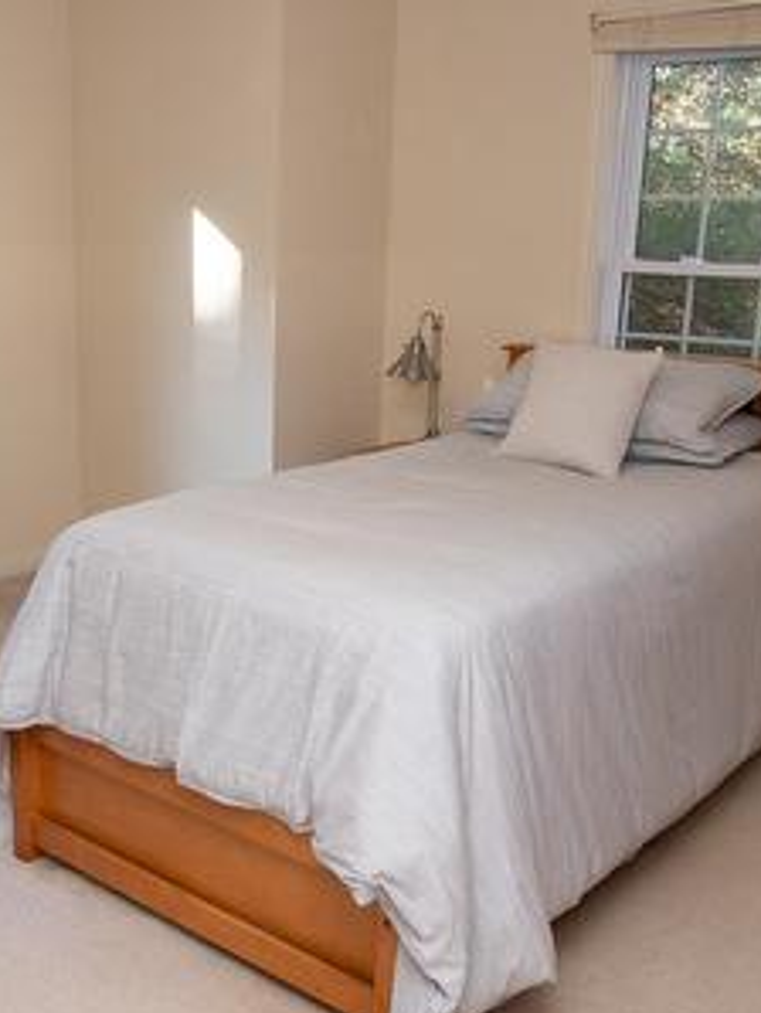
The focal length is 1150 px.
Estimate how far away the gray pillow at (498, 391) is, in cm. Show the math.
Edge pixels: (532, 351), (485, 434)
Physical span ≈ 29.2 cm
Apparent span = √((532 - 485)² + (434 - 351)²) = 95 px
Distance = focal length × physical span / apparent span = 1150 × 29.2 / 95 = 353.5 cm
